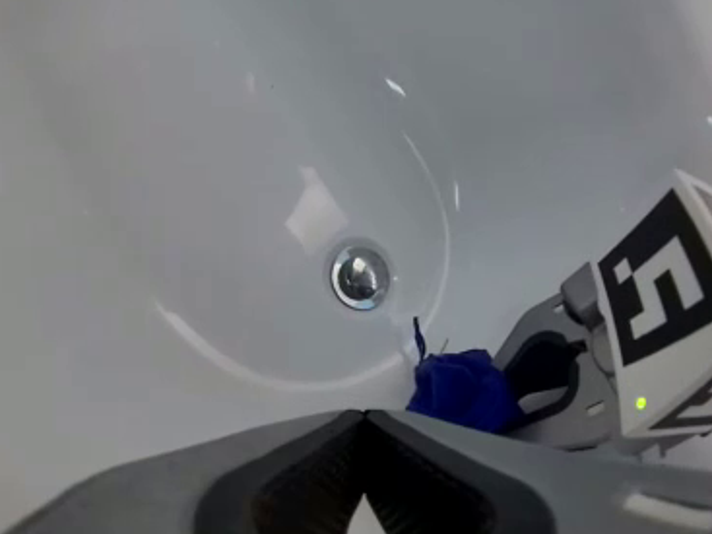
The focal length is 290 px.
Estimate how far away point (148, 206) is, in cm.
23.5
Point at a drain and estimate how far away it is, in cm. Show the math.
Pixel: (359, 268)
Edge pixels: (359, 247), (359, 309)
Size in pixels = 309 - 247 = 62 px
Actual size ≈ 6.7 cm
Distance from the camera = focal length * actual size / size in pixels = 290 * 6.7 / 62 = 31.3 cm
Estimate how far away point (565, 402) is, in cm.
14.4
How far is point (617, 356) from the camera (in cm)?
10.0
